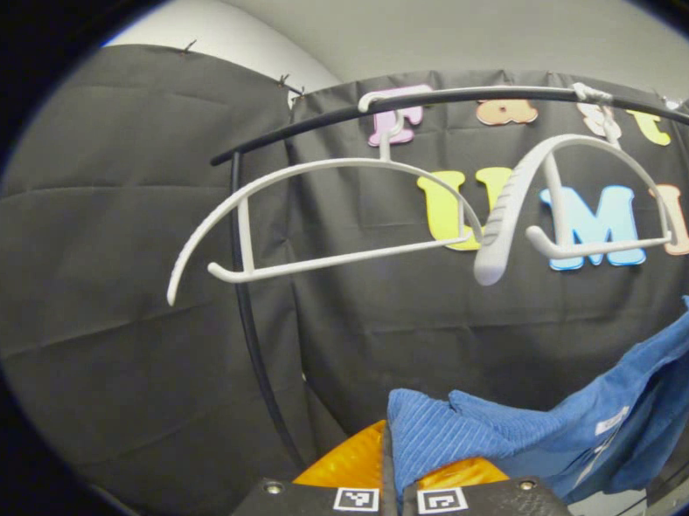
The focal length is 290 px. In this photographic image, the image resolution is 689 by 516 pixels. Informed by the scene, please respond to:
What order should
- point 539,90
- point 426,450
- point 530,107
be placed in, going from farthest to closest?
point 530,107 → point 539,90 → point 426,450

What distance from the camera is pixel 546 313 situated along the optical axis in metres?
0.605

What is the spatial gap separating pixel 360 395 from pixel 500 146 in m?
1.107

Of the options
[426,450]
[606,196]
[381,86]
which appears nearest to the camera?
[426,450]

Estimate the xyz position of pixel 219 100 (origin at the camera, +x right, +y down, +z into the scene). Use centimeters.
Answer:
(-51.9, -68.9, 84.4)

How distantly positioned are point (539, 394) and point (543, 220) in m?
0.597

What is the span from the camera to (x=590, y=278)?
1.795ft

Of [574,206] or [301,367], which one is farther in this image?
[301,367]

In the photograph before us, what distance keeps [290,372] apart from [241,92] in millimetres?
1295

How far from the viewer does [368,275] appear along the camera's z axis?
0.875m

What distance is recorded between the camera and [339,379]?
0.885m

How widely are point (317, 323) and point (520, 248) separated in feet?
2.312

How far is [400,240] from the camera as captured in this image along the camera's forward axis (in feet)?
2.882

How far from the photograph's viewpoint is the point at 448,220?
82.4cm

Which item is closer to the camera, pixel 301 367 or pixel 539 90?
pixel 539 90

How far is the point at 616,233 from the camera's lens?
1.721 feet

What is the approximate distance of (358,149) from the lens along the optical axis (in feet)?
3.304

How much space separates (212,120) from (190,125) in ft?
0.357

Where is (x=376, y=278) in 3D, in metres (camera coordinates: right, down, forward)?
(0.099, 0.074, 0.862)

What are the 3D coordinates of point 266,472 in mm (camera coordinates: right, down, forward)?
(-364, 908, 737)

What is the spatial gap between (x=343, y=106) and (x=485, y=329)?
114.5cm

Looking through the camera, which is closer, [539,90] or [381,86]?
[539,90]

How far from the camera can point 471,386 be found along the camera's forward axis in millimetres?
685
